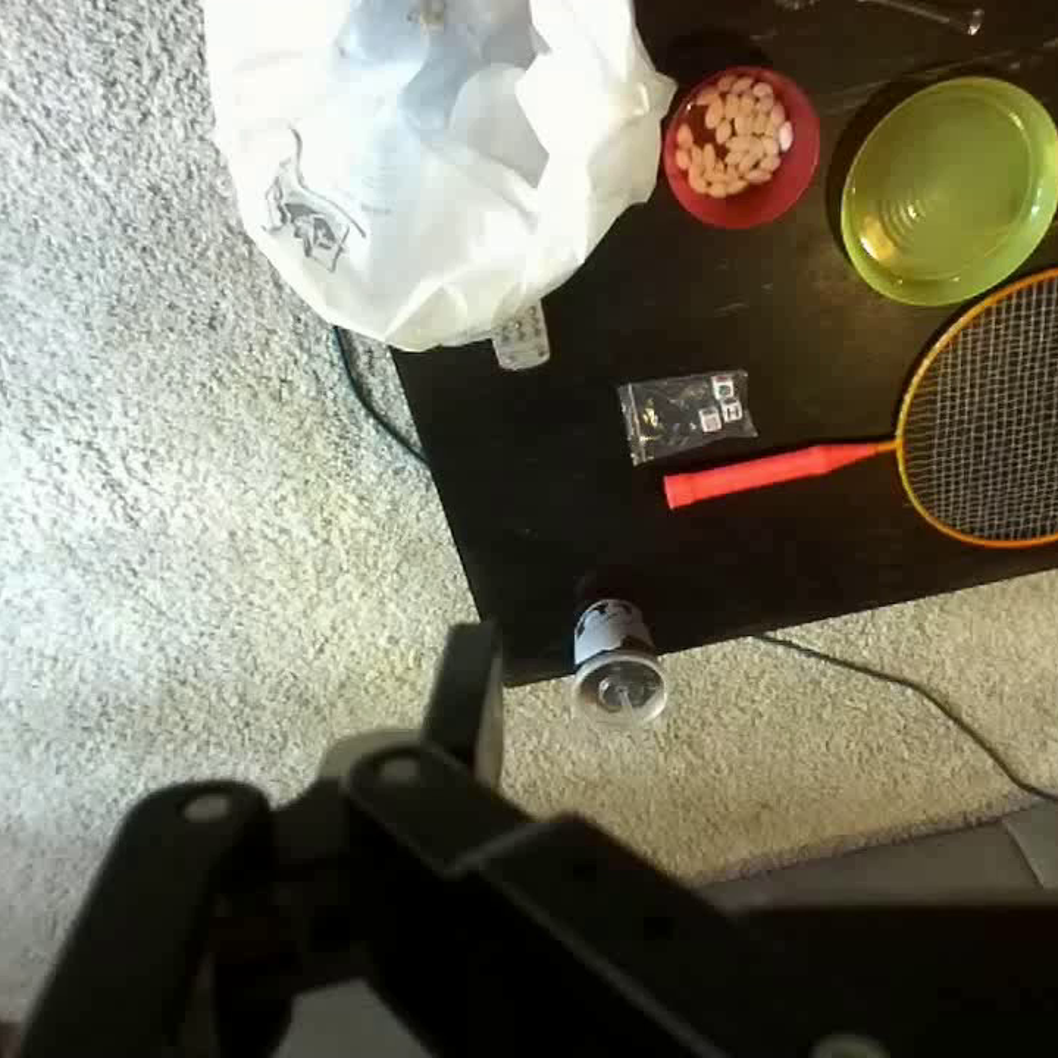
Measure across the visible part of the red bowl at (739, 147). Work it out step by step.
True size ≈ 12.4 cm
Opposite edges: (740, 66), (740, 228)
Size in the image = 228 - 66 = 162 px
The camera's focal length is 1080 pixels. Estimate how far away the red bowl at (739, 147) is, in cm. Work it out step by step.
Depth = focal length · true size / size in the image = 1080 · 12.4 / 162 = 82.7 cm
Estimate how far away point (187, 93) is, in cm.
114.6
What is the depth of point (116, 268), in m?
1.246
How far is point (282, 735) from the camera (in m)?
1.657
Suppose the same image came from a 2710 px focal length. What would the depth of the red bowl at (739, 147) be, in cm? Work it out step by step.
Depth = focal length · true size / size in the image = 2710 · 12.4 / 162 = 207.4 cm
